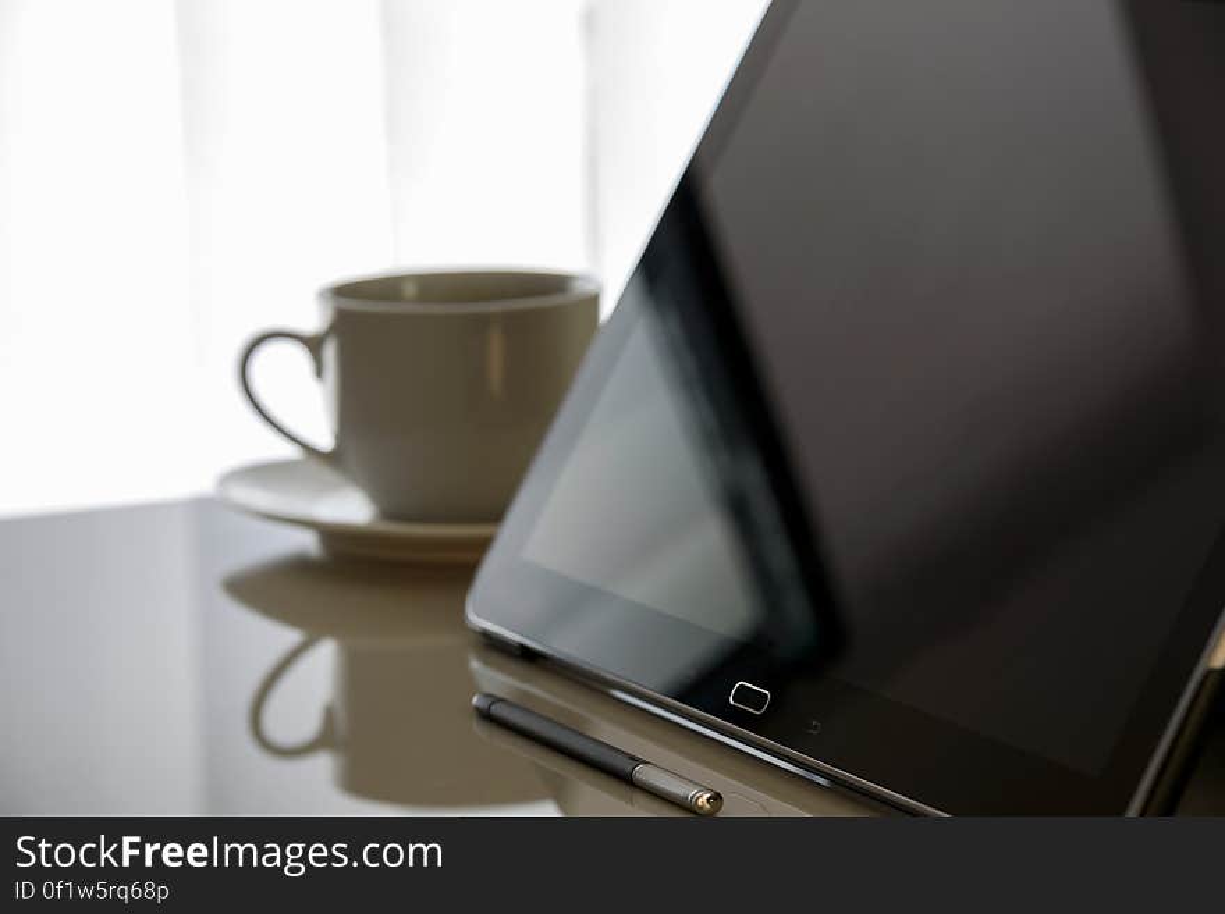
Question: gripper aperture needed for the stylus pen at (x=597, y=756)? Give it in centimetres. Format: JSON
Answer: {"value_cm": 0.6}

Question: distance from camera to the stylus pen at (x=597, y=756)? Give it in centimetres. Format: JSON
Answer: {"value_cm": 60.5}

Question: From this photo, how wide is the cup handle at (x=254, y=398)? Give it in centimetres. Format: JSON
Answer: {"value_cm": 2.5}

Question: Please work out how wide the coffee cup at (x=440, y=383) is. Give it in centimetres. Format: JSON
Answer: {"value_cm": 7.9}

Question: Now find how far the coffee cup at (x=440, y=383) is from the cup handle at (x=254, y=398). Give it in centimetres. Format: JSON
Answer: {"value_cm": 8.2}

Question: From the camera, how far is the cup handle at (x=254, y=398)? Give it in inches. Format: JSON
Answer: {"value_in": 31.2}

